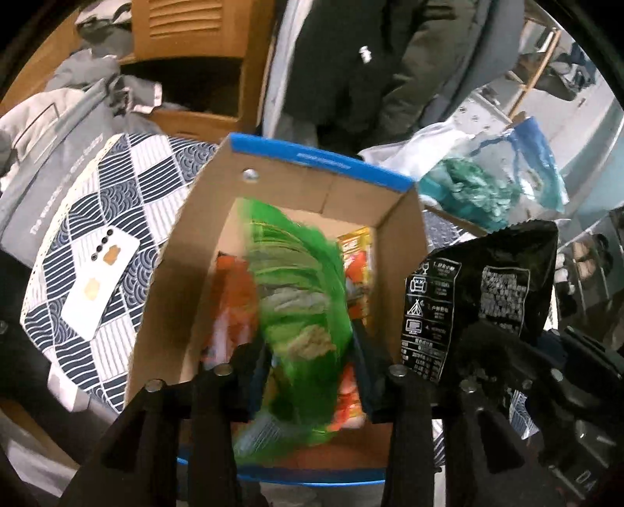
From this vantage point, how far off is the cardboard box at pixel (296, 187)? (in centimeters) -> about 29 cm
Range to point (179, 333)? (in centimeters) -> about 20 cm
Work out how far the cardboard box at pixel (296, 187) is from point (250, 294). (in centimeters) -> about 16 cm
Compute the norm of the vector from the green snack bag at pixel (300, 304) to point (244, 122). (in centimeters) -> about 71 cm
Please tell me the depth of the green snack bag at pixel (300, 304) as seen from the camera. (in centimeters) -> about 9 cm
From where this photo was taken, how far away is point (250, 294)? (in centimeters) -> about 20 cm
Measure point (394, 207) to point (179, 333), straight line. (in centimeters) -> about 29 cm
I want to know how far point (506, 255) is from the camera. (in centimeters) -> about 8 cm
